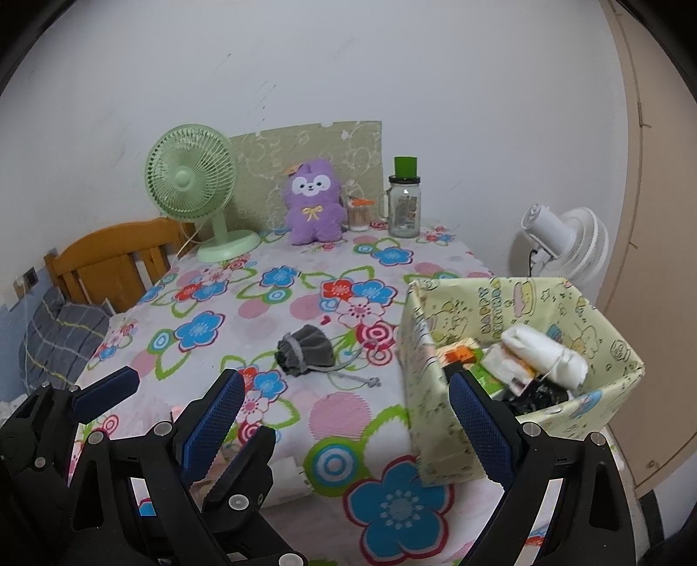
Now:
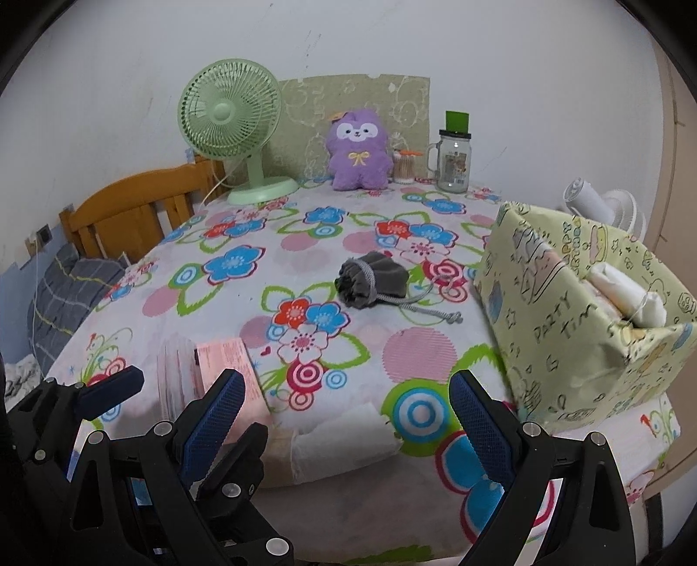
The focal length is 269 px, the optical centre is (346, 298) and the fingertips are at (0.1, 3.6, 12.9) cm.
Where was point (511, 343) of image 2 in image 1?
[411, 410]
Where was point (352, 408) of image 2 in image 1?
[277, 461]
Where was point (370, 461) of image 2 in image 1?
[289, 499]
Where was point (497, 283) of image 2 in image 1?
[406, 355]
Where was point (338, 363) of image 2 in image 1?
[275, 423]
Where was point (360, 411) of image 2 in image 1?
[282, 463]
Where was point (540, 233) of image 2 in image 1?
[447, 308]
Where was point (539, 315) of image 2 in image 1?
[419, 397]
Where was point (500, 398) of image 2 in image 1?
[404, 453]
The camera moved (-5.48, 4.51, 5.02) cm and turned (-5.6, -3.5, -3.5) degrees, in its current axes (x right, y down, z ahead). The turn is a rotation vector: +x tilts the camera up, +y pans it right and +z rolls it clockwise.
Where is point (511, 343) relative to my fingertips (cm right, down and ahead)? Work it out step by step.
Same point in image 1: (411, 410)
Lens distortion: too large to triangulate
Depth ≈ 16.3 cm
Right of the camera ≈ 11.7 cm
Down from the camera ≈ 3.2 cm
Offset = (right, down, depth) - fingertips = (11.7, 3.2, 16.3) - (0.1, 3.6, 12.9) = (11.6, -0.4, 3.4) cm
Would closing now pinch that exact spot? no
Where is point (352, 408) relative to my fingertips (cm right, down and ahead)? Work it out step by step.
Same point in image 1: (277, 461)
Lens distortion: too large to triangulate
Depth ≈ 15.1 cm
Right of the camera ≈ 0.3 cm
Down from the camera ≈ 6.6 cm
Offset = (right, down, depth) - fingertips = (0.3, 6.6, 15.1) - (0.1, 3.6, 12.9) = (0.2, 3.0, 2.2) cm
Would closing now pinch that exact spot? no
